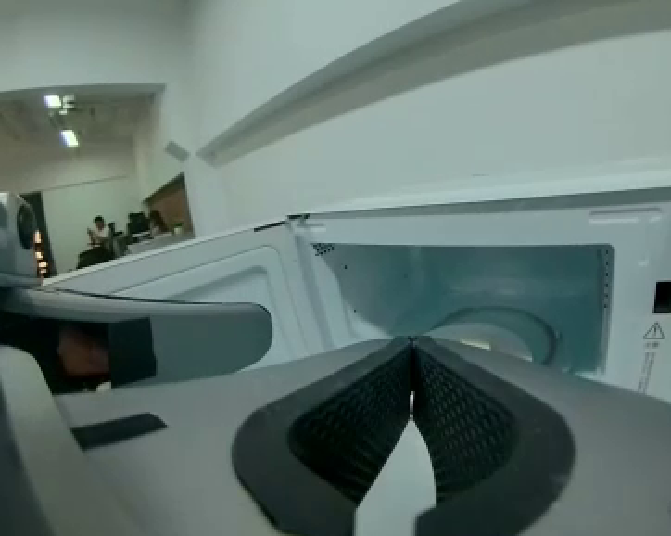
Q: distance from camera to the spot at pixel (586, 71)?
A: about 0.423 meters
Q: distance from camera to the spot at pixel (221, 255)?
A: about 0.269 meters
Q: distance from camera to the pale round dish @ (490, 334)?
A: about 0.337 meters
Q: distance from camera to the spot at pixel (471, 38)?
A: about 0.611 meters
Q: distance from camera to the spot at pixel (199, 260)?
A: about 0.259 meters
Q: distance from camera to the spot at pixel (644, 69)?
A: about 0.306 meters
